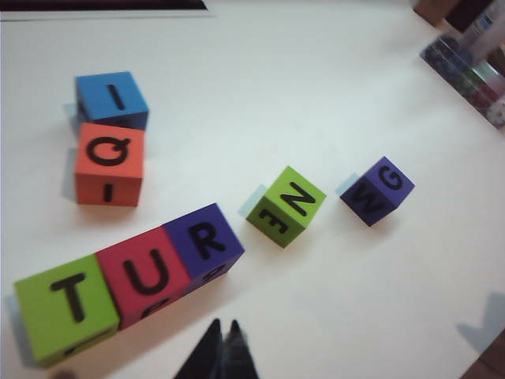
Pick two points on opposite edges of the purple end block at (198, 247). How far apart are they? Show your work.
Actual size: about 4.9 cm
Endpoints: (179, 256), (234, 233)
Size in the image = sqrt((234 - 179)^2 + (256 - 233)^2) = 60 px
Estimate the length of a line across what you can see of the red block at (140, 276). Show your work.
Actual size: about 5.0 cm
Endpoints: (111, 290), (179, 260)
Size in the image = sqrt((179 - 111)^2 + (290 - 260)^2) = 74 px
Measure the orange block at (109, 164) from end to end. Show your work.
Actual size: about 6.9 cm
Endpoints: (106, 204), (112, 126)
Size in the image = sqrt((112 - 106)^2 + (204 - 126)^2) = 78 px
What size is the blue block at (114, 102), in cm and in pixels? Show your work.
Actual size: about 5.8 cm
Endpoints: (78, 106), (143, 99)
Size in the image = sqrt((143 - 78)^2 + (106 - 99)^2) = 65 px
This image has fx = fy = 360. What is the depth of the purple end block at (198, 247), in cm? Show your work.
Depth = focal length * actual size / size in the image = 360 * 4.9 / 60 = 29.4 cm
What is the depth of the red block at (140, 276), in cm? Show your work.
Depth = focal length * actual size / size in the image = 360 * 5.0 / 74 = 24.3 cm
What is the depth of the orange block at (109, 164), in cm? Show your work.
Depth = focal length * actual size / size in the image = 360 * 6.9 / 78 = 31.8 cm
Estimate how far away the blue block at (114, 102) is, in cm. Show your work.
Depth = focal length * actual size / size in the image = 360 * 5.8 / 65 = 32.1 cm
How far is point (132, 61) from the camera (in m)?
0.427
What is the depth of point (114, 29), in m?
0.443
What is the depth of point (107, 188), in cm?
30.2
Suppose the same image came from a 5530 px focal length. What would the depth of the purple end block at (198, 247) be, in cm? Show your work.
Depth = focal length * actual size / size in the image = 5530 * 4.9 / 60 = 451.6 cm
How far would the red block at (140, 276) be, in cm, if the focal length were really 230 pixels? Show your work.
Depth = focal length * actual size / size in the image = 230 * 5.0 / 74 = 15.5 cm
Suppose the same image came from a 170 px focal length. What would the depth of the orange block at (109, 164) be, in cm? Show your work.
Depth = focal length * actual size / size in the image = 170 * 6.9 / 78 = 15.0 cm
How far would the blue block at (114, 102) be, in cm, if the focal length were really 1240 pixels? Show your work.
Depth = focal length * actual size / size in the image = 1240 * 5.8 / 65 = 110.6 cm
